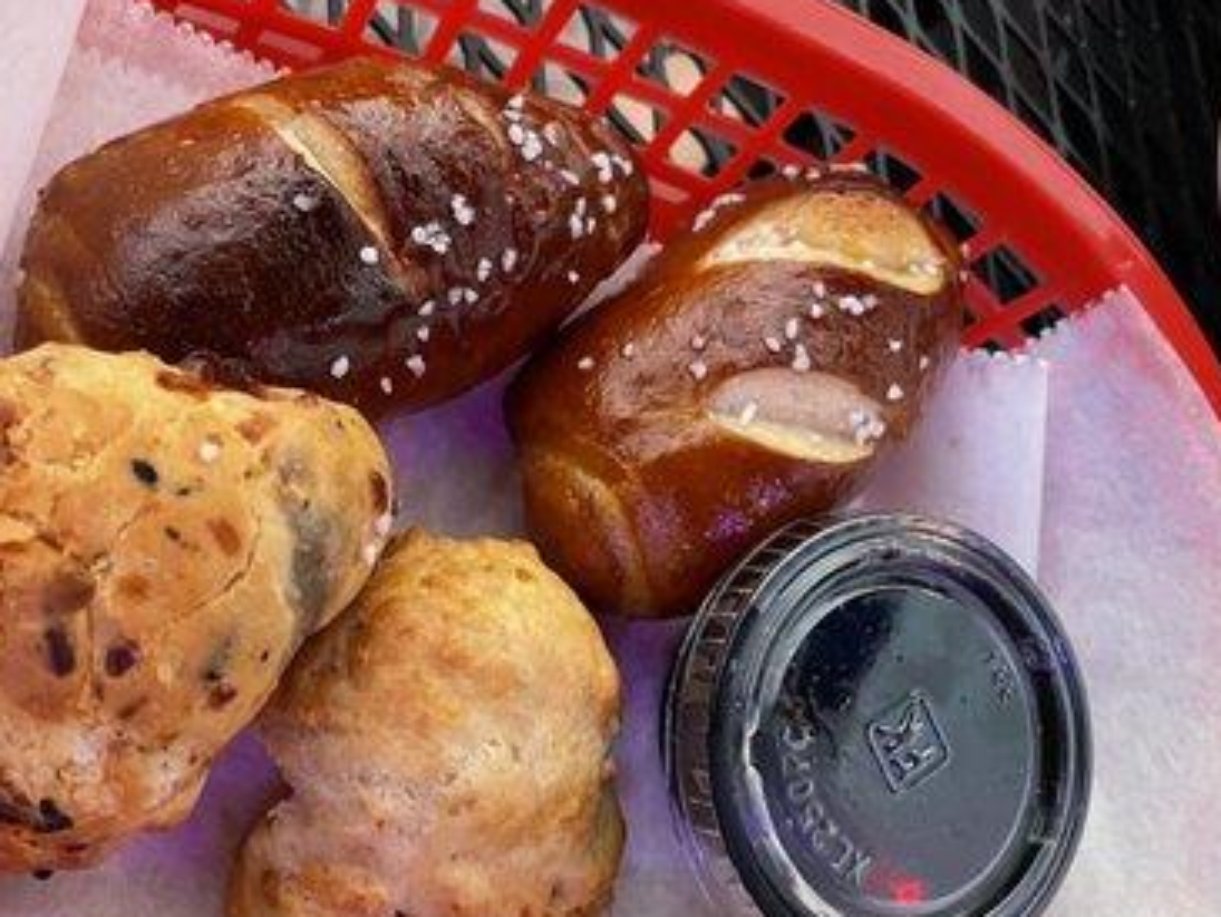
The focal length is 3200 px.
> In this picture, how far from the camera is the second pretzel roll located at (734, 386) (millimetres)?
Around 469 millimetres.
> Please identify which of the bread roll located at (55, 600) and the black plastic lid located at (891, 744) is nearest the camera.
Going with the bread roll.
> how far away is the spot at (102, 717) from the camera in this shot
In millimetres, please.
I'd say 396 millimetres.
> Estimate the camera's range to the glossy bread crust located at (339, 232). In millimetres, please.
I'd estimate 445 millimetres.
> Give me the direct distance from the bread roll located at (55, 600) to the glossy bread crust located at (339, 232). In millimetres, please.
I'd say 79 millimetres.
> Please give distance of the second pretzel roll located at (734, 386) from the black plastic lid located at (891, 744). In millimetres, please.
Around 58 millimetres.
> Tell which is farther away: the spot at (102, 28) or the spot at (172, 711).
The spot at (102, 28) is the more distant one.
